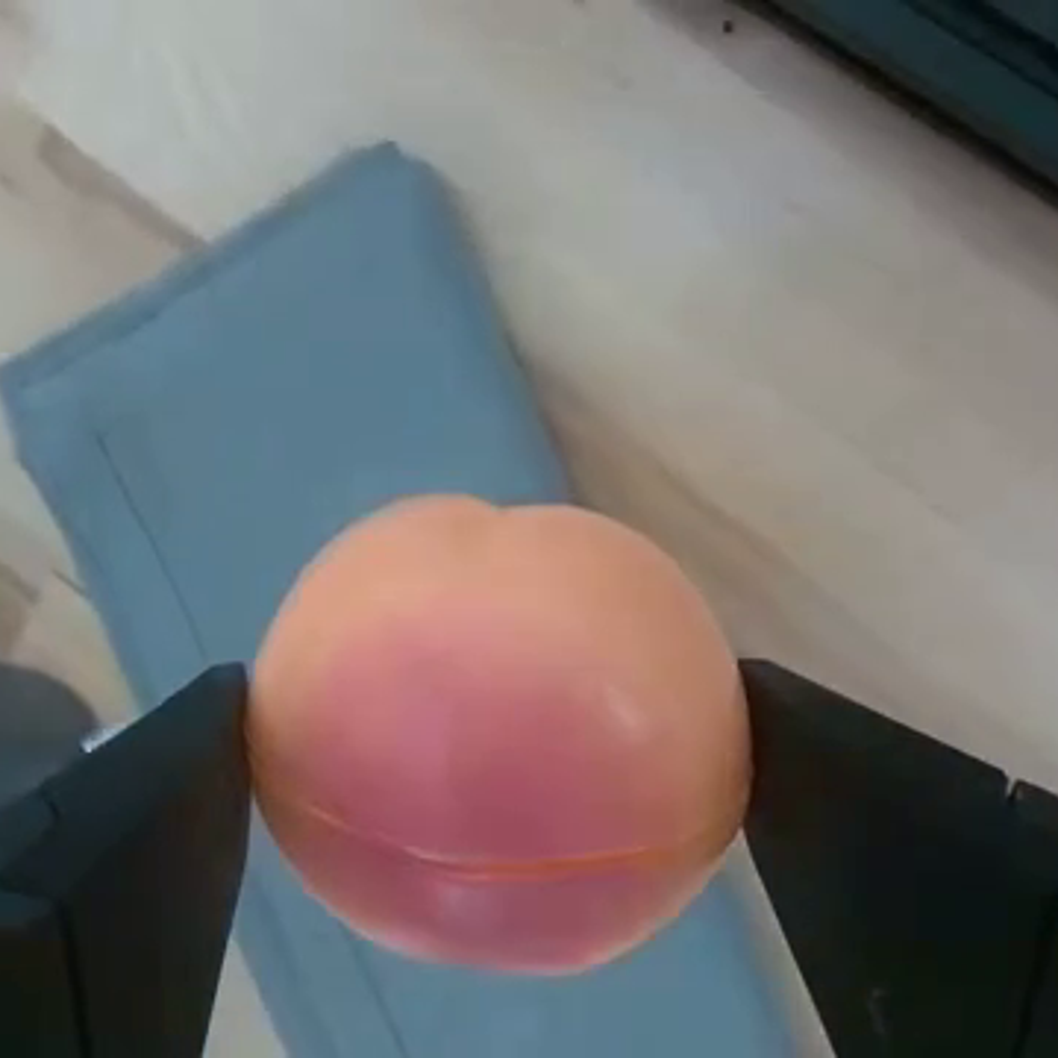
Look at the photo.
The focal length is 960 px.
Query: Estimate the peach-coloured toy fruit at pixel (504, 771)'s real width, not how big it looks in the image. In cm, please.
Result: 4.7 cm
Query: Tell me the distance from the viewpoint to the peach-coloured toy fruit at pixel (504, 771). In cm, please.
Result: 8.2 cm
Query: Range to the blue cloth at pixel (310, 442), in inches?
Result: 7.9 in
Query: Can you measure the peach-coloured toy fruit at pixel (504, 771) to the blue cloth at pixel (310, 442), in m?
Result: 0.128 m
